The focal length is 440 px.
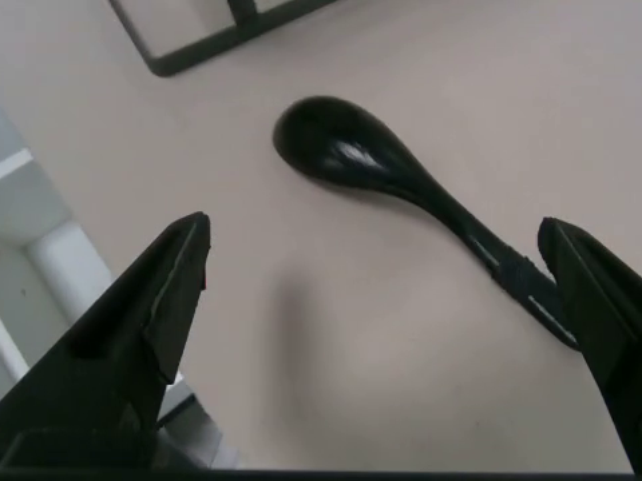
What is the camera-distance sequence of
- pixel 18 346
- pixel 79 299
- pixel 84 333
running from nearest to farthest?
pixel 84 333 < pixel 18 346 < pixel 79 299

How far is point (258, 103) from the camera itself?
0.230 meters

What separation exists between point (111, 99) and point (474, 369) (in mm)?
220

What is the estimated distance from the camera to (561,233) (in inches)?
4.27

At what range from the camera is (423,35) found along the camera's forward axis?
0.253 metres

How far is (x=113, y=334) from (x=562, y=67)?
11.01 inches

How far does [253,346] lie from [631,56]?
0.285 meters

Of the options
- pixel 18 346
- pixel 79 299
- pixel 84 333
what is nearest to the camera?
pixel 84 333

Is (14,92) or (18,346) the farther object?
(18,346)

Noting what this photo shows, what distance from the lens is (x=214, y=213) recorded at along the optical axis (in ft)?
0.689

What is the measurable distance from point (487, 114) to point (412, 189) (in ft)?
0.264

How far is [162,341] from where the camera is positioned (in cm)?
9.1

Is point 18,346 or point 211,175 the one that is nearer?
point 211,175

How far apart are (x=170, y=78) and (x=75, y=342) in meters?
0.187

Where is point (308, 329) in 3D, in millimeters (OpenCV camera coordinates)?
(-5, 40, 196)

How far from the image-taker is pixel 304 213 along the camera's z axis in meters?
0.213

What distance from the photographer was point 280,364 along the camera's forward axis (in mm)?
191

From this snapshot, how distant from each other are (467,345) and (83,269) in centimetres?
57.1

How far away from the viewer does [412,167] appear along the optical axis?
0.653 ft

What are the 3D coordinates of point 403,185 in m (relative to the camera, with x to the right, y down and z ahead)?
(0.038, -0.025, 0.198)

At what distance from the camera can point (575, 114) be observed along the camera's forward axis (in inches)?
9.61

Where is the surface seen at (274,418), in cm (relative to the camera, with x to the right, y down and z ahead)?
(-1.9, 7.5, 18.4)

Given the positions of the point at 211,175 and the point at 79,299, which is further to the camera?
the point at 79,299
